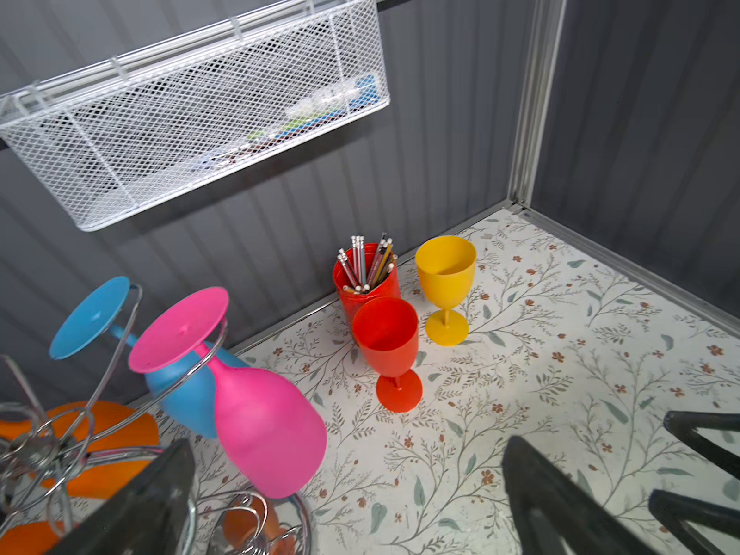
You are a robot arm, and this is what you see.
Need the left-right offset of the red pencil cup seen at 379,293 wrt the fingertips. Reply in plain English.
Close to 5.3 cm to the right.

What's the camera's distance to the red pencil cup seen at 379,293? Reply in plain English.
That's 46.7 cm.

